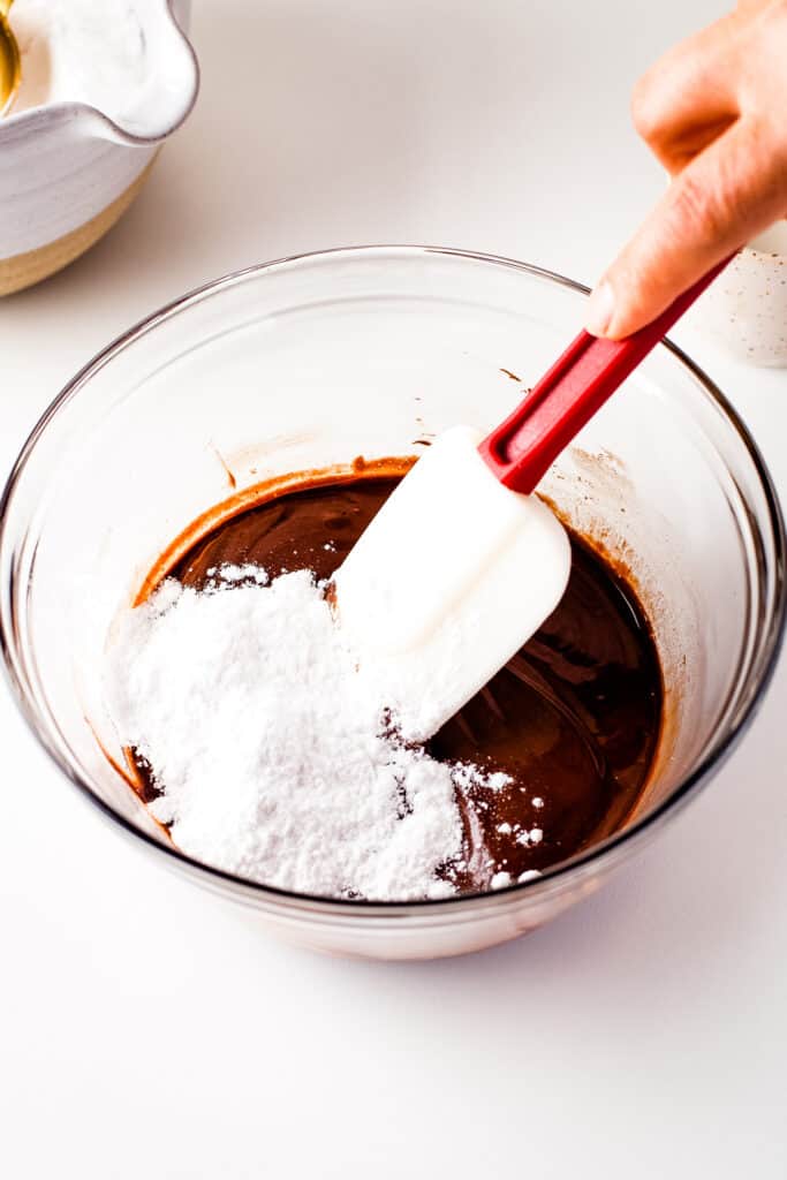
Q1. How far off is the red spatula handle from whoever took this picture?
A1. 57.6 centimeters

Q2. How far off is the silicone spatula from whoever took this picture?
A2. 60.1 centimeters

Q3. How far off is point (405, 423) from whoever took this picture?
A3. 69.6 centimeters

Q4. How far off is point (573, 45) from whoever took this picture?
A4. 79.1 centimeters

